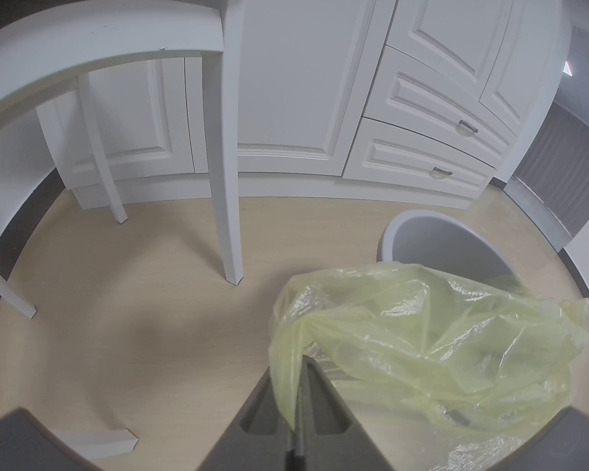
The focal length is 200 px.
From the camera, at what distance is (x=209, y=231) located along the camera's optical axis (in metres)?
0.456

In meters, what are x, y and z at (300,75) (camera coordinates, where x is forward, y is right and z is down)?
(0.362, 0.013, -0.339)

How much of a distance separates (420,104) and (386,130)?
0.124 m

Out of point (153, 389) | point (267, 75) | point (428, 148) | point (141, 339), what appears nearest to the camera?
point (153, 389)

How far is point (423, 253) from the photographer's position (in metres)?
0.241

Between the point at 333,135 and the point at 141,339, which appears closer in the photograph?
the point at 141,339

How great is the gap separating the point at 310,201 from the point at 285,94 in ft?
1.009

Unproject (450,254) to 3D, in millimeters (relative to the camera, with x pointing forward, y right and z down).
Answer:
(229, 212, 21)

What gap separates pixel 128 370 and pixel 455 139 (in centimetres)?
101.1

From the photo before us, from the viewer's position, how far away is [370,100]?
421 millimetres

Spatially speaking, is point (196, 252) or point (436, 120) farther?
point (436, 120)

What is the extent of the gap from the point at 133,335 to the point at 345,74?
0.658 meters

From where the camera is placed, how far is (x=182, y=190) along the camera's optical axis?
50.5 cm

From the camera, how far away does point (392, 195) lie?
2.219 feet

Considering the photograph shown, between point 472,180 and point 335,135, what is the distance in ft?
2.297

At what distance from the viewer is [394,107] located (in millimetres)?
438

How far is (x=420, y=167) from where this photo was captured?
0.598 meters

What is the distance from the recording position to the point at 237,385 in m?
0.241

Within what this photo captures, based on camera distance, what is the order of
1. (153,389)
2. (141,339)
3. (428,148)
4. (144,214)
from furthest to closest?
(428,148) > (144,214) > (141,339) > (153,389)

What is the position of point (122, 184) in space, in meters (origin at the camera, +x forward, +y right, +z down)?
(0.432, -0.463, -0.149)

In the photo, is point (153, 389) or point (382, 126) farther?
point (382, 126)

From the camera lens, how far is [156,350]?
0.818 ft

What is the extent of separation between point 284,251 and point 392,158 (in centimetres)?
43.4
